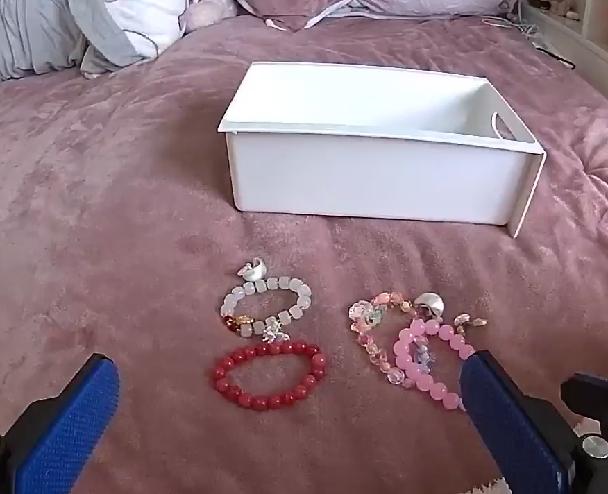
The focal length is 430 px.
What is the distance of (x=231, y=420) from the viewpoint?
10.20 inches

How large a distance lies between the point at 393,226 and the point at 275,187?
12.0 cm

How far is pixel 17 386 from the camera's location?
22.6 centimetres

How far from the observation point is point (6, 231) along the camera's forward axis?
37.6 cm

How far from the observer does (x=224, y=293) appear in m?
0.342

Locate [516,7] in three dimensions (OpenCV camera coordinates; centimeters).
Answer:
(61.8, -68.2, 97.4)

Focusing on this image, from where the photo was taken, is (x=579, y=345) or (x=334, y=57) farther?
(x=334, y=57)

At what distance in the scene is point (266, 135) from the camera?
1.157 feet

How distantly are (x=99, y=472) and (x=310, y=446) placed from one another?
131mm

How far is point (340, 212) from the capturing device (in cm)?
41.1

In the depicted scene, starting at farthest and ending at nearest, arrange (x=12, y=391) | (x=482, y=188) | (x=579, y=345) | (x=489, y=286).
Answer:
(x=482, y=188) > (x=489, y=286) > (x=579, y=345) > (x=12, y=391)

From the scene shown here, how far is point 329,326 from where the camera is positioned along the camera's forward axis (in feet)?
1.056

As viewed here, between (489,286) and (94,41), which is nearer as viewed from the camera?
(489,286)

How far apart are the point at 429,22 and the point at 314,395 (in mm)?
1012

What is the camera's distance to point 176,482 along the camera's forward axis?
0.211 meters

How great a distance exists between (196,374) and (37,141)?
0.504m

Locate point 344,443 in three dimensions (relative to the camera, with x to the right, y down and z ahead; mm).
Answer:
(27, 126, 254)

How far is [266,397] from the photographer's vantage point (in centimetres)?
27.5

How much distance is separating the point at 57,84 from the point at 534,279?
1000 mm

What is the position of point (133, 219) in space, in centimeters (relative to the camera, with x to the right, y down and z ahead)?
(-15.6, -2.5, 36.9)

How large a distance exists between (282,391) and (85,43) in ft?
3.140

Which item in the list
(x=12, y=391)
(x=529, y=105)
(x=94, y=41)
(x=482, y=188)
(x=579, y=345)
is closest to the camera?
(x=12, y=391)

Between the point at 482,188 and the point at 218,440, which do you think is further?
the point at 482,188
